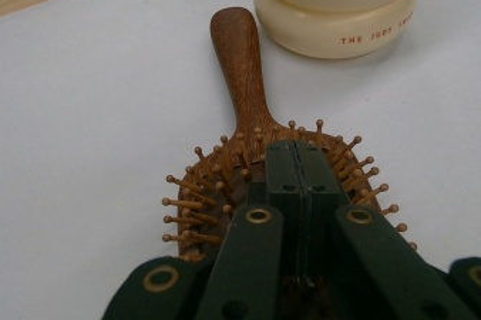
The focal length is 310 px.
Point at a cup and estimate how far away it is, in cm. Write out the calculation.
Position in the image: (335, 22)
Opposite edges: (259, 19), (409, 19)
Apparent size = 409 − 259 = 150 px
Real size ≈ 8.9 cm
Depth = focal length × real size / apparent size = 310 × 8.9 / 150 = 18.4 cm
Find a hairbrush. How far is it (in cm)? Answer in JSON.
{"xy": [238, 70], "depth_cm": 17.4}
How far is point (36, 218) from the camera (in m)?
0.151
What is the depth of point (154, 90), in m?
0.194
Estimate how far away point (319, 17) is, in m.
0.169
